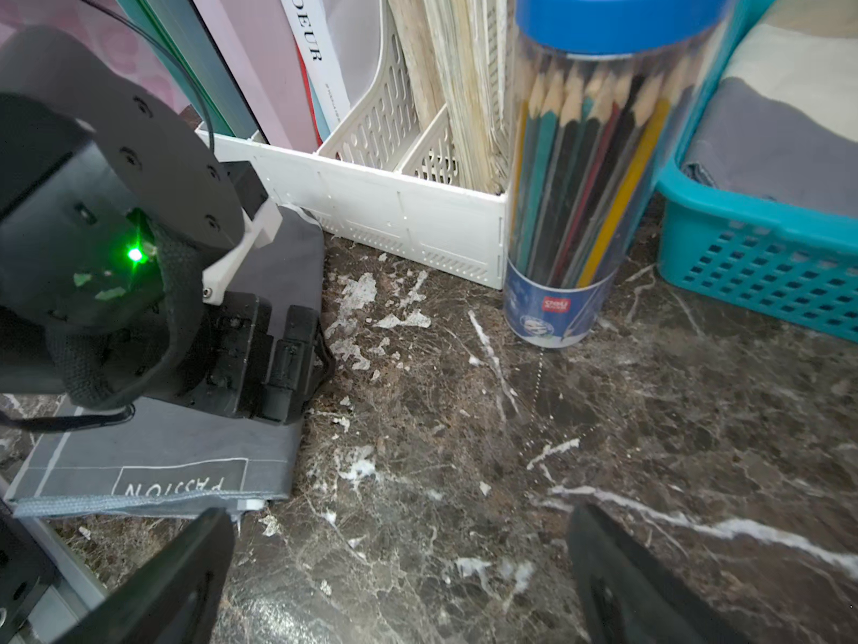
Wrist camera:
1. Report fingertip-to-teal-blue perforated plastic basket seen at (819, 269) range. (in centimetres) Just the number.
25.1
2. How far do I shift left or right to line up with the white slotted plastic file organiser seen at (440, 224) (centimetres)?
right: 3.2
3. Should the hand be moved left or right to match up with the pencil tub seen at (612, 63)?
right
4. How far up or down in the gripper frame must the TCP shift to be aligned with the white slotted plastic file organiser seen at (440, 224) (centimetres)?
up: 2.8
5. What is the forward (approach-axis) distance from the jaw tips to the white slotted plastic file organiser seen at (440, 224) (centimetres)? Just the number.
21.6
